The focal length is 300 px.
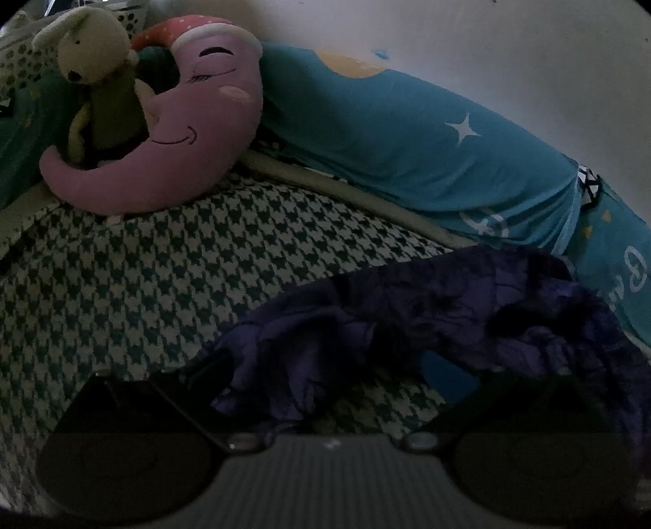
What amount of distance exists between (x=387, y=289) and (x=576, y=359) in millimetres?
223

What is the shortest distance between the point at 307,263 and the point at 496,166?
269 millimetres

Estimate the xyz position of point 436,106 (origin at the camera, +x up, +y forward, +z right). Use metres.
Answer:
(0.222, 0.330, 0.132)

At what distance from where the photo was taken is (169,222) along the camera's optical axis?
0.892 feet

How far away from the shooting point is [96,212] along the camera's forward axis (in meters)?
0.258

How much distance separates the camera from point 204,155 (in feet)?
0.900

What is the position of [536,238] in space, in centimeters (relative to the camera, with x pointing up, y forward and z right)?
(5.5, 34.7, 27.7)

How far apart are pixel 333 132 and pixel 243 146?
5.09 inches

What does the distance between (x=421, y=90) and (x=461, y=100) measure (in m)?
0.055

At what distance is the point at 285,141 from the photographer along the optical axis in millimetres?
402

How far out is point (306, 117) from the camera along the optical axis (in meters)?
0.378

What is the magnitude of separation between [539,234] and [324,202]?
0.294 m

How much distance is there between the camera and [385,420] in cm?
21.6

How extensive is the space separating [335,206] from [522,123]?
320mm

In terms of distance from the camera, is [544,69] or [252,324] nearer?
[252,324]

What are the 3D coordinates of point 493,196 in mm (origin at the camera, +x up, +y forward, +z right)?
(107, 347, 208)

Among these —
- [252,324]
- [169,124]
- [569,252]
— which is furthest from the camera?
[569,252]

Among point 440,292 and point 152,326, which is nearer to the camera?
point 152,326

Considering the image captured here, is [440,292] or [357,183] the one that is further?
[357,183]

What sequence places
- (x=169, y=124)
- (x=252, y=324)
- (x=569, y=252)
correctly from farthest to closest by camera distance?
(x=569, y=252)
(x=169, y=124)
(x=252, y=324)

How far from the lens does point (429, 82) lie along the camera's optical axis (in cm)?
37.1

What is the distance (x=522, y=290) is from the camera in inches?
10.01

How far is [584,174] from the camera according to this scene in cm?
29.4
